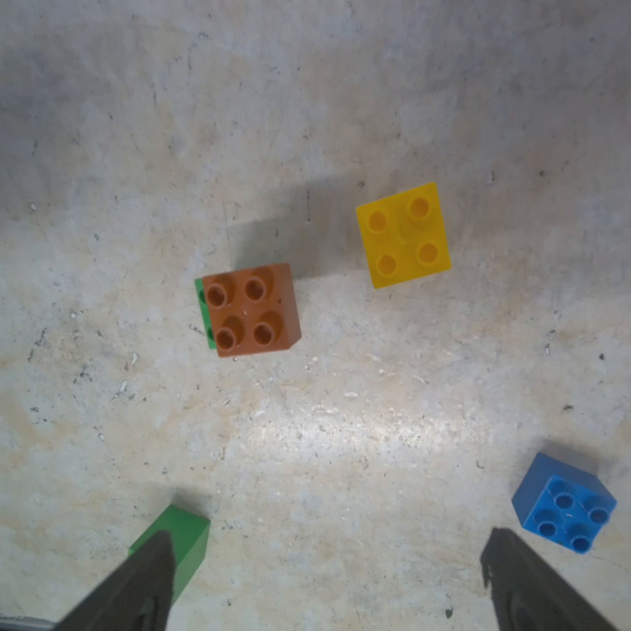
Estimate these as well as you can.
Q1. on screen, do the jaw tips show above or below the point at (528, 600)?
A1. In the image, the jaw tips are above the point at (528, 600).

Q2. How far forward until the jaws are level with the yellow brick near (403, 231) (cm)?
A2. 8.0 cm from the fingertips.

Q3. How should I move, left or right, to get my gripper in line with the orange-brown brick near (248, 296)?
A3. I'd say left.

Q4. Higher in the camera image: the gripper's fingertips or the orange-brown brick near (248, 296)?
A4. The orange-brown brick near (248, 296) is higher in the camera image.

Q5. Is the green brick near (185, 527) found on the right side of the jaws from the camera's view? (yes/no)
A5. No.

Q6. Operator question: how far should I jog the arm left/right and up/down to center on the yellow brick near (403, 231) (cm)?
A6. 2.5 cm right and 6.0 cm up should do it.

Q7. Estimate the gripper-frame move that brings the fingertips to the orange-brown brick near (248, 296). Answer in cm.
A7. Using the gripper's own axes, the move from the fingertips to the orange-brown brick near (248, 296) is 3.4 cm left, 4.0 cm up and 6.4 cm forward.

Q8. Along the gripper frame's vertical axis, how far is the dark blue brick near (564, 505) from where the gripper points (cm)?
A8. In the end effector's frame, the vertical correction needed to align with the dark blue brick near (564, 505) is 5.4 cm down.

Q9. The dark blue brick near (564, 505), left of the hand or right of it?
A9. Looks like right.

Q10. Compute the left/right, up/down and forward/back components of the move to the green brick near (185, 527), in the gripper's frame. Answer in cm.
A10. The hand-frame displacement from the fingertips to the green brick near (185, 527) is 10.0 cm left, 12.1 cm down and 9.2 cm forward.

